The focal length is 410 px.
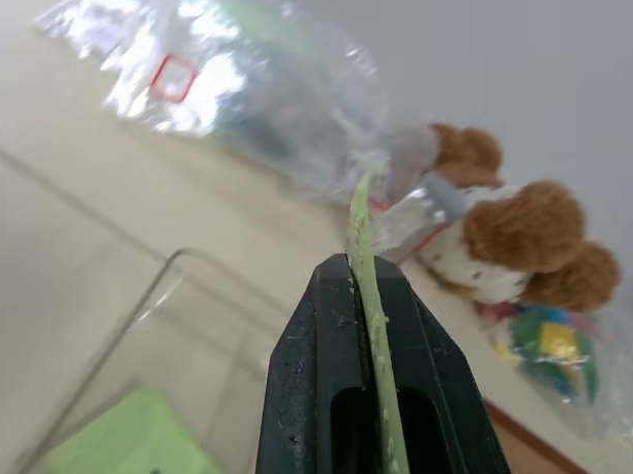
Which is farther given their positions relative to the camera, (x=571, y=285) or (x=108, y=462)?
(x=571, y=285)

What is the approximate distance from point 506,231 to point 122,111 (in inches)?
13.24

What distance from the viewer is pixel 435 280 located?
0.416 m

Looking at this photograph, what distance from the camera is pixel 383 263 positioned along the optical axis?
0.269ft

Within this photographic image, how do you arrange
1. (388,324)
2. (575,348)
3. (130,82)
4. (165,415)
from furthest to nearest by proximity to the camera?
1. (575,348)
2. (130,82)
3. (165,415)
4. (388,324)

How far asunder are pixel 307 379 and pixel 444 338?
2.4 centimetres

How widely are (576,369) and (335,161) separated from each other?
34.6 cm

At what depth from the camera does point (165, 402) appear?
0.200m

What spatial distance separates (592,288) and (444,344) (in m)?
0.360

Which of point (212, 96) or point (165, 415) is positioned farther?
point (212, 96)

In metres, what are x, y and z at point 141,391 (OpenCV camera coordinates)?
(-0.086, 0.076, 0.195)

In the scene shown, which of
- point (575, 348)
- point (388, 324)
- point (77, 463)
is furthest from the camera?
point (575, 348)

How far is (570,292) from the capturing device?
0.358 metres

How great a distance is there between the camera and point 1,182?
227mm

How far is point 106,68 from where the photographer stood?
1.126 feet

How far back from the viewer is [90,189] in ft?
0.863

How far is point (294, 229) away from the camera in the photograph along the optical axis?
0.359 meters

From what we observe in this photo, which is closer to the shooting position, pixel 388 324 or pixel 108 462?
pixel 388 324

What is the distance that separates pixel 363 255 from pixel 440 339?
0.080 feet

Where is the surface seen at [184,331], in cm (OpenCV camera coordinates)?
(-7.7, 5.5, 23.4)

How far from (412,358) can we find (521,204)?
1.102 ft

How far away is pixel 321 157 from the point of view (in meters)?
0.395

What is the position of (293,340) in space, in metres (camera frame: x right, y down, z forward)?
(-0.004, 0.017, 0.067)
